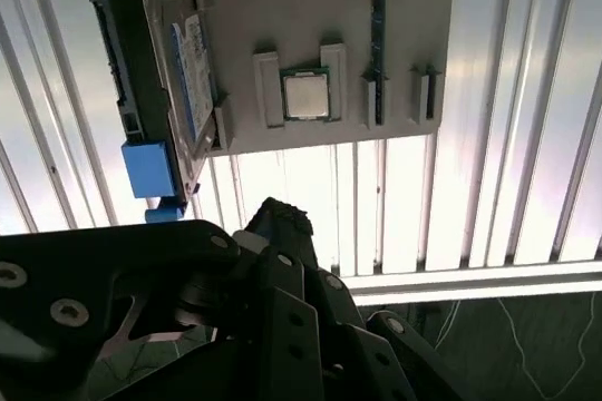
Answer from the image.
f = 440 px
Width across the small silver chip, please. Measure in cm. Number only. 3.2
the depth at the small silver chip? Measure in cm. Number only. 32.1
